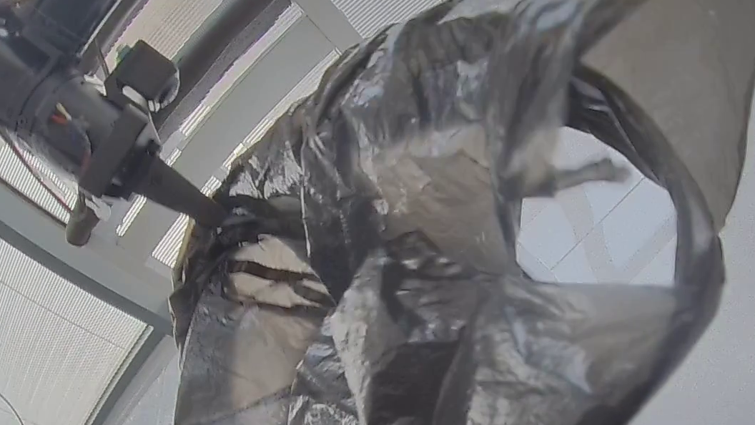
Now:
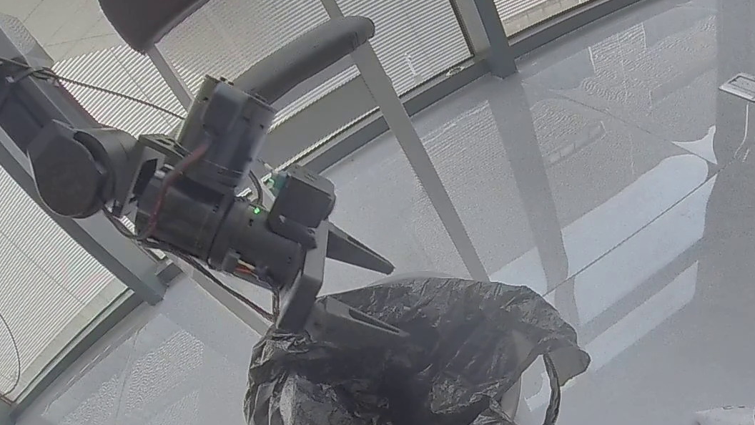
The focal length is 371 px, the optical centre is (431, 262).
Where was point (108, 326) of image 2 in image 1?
[136, 368]
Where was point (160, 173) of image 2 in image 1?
moved
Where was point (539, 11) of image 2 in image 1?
out of view
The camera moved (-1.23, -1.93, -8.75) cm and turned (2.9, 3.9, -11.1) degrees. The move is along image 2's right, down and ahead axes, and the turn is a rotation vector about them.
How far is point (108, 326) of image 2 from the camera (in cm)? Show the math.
In image 1: (136, 368)
Lens distortion: too large to triangulate
Depth by eye ≈ 119.5 cm
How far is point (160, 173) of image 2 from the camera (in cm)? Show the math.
In image 1: it moved, so can't triangulate
Depth by eye ≈ 21.7 cm
